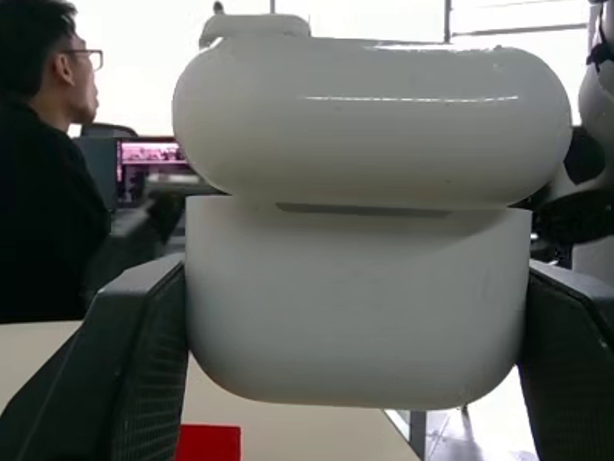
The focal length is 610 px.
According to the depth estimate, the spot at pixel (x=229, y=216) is 0.09m from the camera.
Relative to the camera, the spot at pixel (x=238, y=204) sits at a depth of 0.09m.
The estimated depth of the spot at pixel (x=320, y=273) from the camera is 0.09m.
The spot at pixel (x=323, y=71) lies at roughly 0.07m from the camera.
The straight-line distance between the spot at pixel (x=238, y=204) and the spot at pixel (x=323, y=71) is 0.02m.
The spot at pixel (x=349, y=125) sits 0.07m from the camera.
